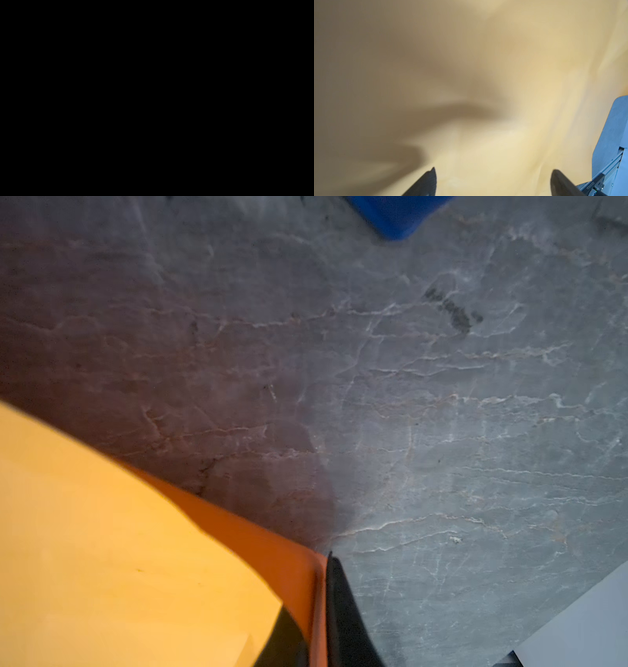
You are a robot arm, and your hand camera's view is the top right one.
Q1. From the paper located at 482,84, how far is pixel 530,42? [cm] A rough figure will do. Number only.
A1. 5

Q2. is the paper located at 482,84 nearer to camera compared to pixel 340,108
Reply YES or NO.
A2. NO.

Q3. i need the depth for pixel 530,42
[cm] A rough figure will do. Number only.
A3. 12

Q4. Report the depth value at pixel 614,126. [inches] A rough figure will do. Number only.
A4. 14

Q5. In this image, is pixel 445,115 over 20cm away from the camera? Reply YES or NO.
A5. NO.

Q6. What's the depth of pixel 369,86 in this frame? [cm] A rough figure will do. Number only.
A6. 9

